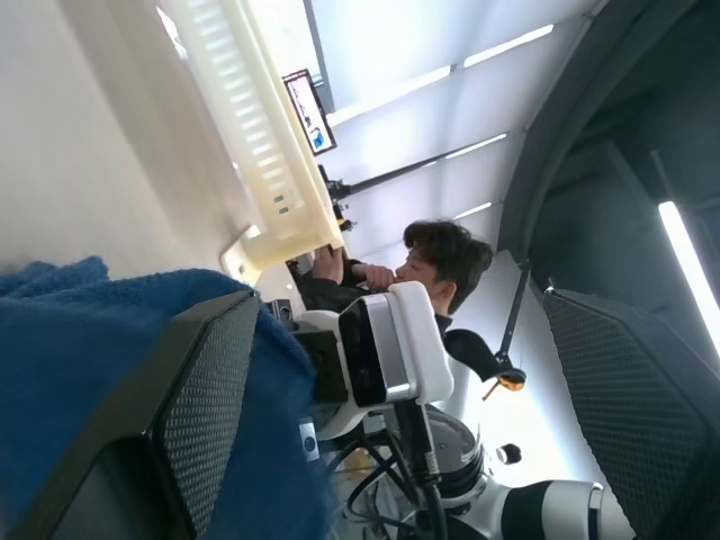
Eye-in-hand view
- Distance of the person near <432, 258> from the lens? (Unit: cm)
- 102.0 cm.
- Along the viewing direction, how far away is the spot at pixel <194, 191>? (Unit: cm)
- 36.4 cm.
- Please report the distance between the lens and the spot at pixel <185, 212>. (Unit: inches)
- 13.0 in.
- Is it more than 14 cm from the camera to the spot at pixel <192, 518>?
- No.
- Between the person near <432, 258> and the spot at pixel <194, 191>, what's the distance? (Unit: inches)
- 28.5 in.
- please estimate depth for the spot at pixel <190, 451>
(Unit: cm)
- 6.6 cm.
